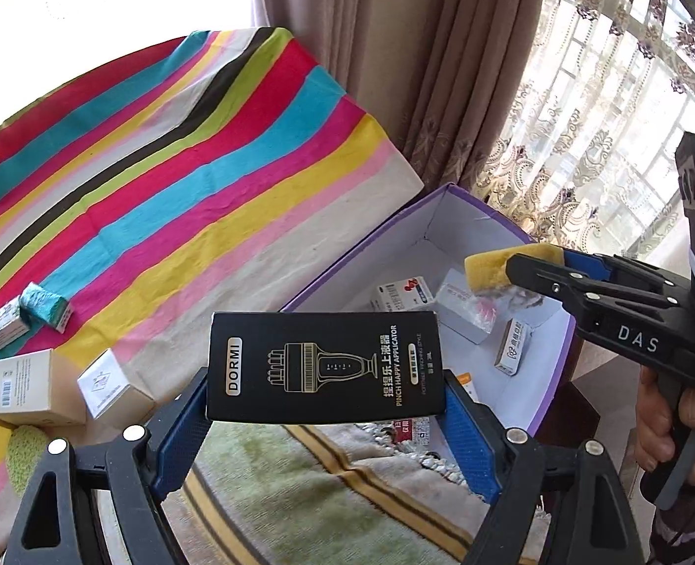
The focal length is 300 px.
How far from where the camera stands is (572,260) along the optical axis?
163mm

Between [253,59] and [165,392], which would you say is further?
[253,59]

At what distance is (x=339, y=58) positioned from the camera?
0.524 m

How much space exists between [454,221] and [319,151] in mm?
214

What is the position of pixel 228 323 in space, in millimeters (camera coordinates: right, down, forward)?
(-41, 14, 98)

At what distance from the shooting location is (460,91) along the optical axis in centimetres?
74.2

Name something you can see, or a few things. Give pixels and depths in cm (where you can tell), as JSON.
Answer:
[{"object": "black DORMI box", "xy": [325, 367], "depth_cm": 9.6}, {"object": "beige box", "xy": [34, 386]}, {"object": "striped cloth", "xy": [182, 169], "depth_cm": 34.3}, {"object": "teal packet", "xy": [44, 305]}, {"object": "purple storage box", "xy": [330, 270], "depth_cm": 27.3}]

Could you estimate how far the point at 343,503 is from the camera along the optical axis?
10.8cm

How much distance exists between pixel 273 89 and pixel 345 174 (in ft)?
0.625

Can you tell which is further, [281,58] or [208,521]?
[281,58]

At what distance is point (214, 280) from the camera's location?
0.256m

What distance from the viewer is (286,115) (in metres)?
0.397

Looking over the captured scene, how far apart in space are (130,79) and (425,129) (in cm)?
87.9

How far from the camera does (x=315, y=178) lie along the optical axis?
1.175 ft

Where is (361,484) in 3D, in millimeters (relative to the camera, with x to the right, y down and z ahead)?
(8, 94, 119)

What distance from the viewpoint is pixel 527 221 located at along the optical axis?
39.34 inches

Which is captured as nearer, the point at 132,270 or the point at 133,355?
the point at 133,355

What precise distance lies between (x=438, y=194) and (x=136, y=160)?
1.448 ft
